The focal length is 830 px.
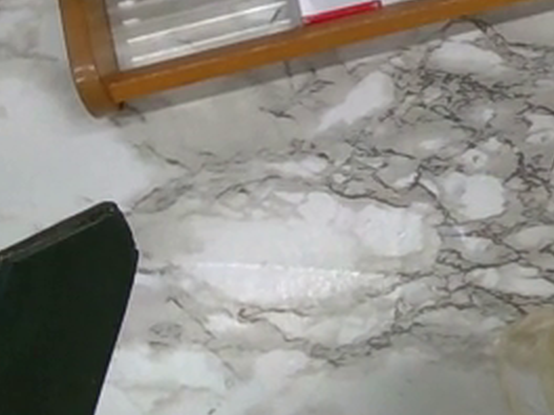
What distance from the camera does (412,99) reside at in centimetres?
38.8

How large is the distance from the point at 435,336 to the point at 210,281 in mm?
105

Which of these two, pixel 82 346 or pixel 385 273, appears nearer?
pixel 82 346

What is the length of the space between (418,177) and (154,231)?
125 mm

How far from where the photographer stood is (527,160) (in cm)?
37.6

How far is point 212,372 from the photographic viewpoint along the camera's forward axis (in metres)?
0.384

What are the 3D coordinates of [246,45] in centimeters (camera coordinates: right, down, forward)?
(-1.4, -7.5, 38.0)

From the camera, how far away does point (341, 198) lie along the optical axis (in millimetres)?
386

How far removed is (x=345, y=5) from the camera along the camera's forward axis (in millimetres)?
382

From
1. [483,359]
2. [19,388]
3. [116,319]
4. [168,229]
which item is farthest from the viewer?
[168,229]

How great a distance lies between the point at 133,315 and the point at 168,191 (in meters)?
0.058

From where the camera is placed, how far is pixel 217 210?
394 millimetres

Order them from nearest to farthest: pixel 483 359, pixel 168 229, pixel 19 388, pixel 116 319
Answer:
pixel 19 388 < pixel 116 319 < pixel 483 359 < pixel 168 229

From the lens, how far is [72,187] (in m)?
0.405

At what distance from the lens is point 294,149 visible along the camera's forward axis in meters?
0.392

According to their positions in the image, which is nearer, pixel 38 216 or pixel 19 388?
pixel 19 388

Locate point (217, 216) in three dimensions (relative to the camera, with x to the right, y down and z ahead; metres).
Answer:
(-0.026, 0.003, 0.393)

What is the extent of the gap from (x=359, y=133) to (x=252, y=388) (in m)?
0.125

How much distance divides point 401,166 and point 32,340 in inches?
11.17

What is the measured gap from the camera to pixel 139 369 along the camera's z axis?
1.274 ft

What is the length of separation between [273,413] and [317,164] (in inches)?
4.44

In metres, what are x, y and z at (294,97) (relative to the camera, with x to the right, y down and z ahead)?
(0.009, -0.053, 0.396)
